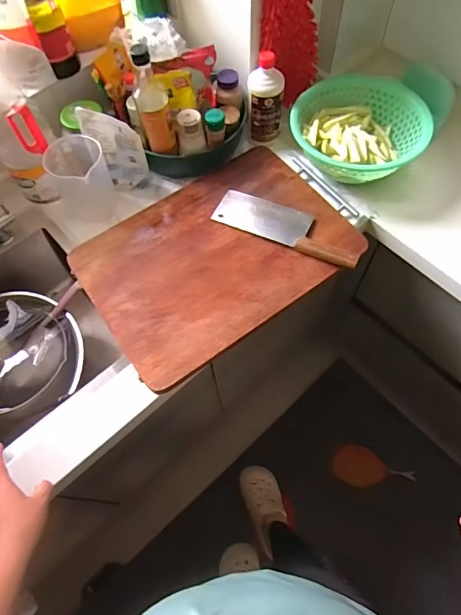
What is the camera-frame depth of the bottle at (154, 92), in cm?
77.4
